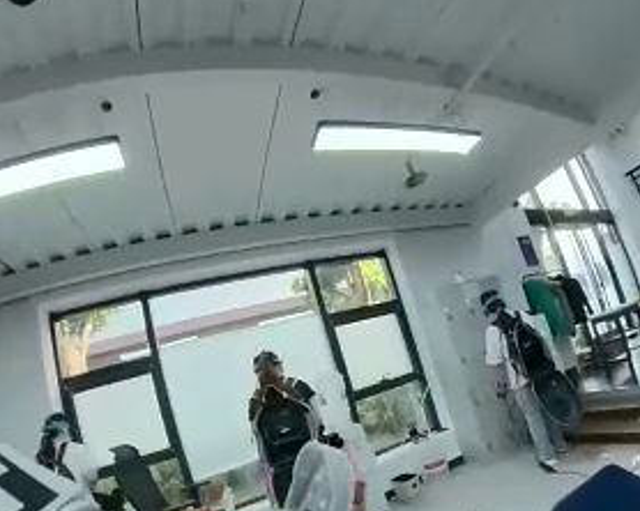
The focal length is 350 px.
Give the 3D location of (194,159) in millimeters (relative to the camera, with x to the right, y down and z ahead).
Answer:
(-872, -678, 2470)

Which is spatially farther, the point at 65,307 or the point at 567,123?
the point at 65,307

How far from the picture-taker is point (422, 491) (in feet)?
8.39

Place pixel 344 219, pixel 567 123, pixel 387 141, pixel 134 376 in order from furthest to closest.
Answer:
pixel 344 219 > pixel 134 376 > pixel 567 123 > pixel 387 141

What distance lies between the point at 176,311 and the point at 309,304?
4.443 feet

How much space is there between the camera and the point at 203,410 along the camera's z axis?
301.2 cm

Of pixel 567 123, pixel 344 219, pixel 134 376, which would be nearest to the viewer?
pixel 567 123

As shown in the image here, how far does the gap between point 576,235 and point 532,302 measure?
6.628 feet

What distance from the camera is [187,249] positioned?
327.2cm

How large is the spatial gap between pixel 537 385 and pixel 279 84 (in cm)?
288.9

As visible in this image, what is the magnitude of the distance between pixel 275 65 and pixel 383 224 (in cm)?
241.5

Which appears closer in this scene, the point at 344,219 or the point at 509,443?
the point at 509,443

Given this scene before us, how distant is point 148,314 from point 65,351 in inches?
34.64

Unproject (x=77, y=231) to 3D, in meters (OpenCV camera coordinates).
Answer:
(-1.982, -0.276, 2.701)

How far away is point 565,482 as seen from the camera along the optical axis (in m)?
1.76

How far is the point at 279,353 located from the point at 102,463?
1990 millimetres

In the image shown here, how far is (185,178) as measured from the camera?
8.613 ft

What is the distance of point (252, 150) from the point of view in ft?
8.39

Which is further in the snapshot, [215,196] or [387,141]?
[215,196]

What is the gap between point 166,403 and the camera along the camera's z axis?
9.731ft

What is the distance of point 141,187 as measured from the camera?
2.55 m

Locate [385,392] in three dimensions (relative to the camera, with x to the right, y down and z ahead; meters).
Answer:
(0.681, 1.451, 3.446)

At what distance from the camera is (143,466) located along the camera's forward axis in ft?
7.45
